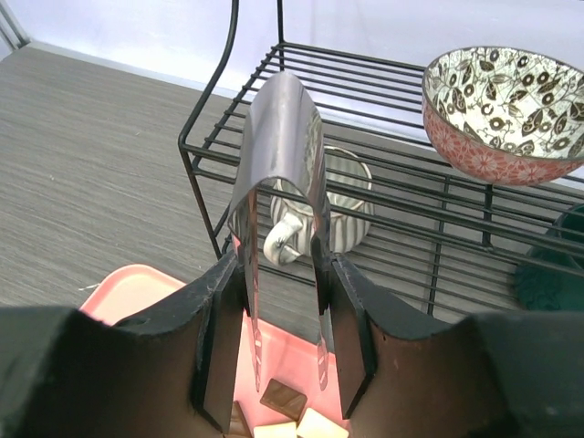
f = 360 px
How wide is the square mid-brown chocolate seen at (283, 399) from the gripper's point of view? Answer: about 2.0 centimetres
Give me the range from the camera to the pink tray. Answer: about 35.6 centimetres
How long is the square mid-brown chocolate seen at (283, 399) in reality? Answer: about 3.4 centimetres
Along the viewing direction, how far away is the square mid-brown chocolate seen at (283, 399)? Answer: about 28.7 centimetres
